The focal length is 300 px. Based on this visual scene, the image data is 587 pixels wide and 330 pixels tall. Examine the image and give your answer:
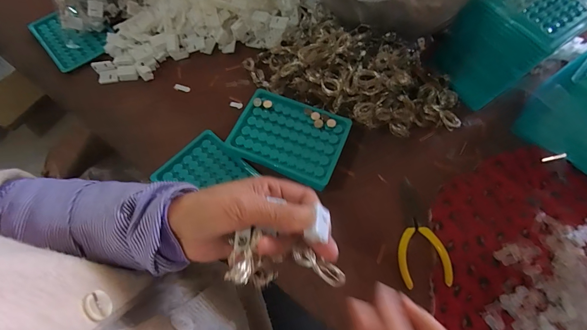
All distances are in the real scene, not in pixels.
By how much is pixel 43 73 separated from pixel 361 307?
54.5cm

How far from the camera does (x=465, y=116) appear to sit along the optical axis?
0.40 metres

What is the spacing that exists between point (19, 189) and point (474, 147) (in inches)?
20.19

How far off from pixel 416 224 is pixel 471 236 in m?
0.06

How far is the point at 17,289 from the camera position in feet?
0.64

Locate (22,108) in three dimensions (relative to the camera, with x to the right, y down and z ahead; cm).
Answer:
(-105.6, -22.1, 117.9)

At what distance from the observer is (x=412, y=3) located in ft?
1.08

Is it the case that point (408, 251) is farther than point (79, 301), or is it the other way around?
point (408, 251)

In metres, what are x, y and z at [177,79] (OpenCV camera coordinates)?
(-0.171, -0.126, 0.447)

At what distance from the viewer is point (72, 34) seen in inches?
18.87

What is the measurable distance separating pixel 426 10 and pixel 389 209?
22.8cm

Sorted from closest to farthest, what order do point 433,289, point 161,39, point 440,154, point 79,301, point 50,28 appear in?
point 79,301 → point 433,289 → point 440,154 → point 161,39 → point 50,28

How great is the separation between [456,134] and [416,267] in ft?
0.59

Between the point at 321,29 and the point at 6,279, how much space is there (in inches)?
16.65

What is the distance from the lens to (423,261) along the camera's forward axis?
0.33 metres

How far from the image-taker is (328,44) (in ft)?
1.25

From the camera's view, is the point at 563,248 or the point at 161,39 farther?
the point at 161,39

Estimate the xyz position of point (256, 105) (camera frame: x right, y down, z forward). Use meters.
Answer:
(-0.047, -0.076, 0.389)

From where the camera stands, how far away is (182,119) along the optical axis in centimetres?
42.6

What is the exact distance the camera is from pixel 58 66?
18.02 inches

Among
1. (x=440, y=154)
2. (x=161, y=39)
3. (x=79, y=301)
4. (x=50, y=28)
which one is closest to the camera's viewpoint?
(x=79, y=301)

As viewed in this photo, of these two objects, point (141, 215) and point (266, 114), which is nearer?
point (141, 215)

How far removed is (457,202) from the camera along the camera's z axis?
34.8cm
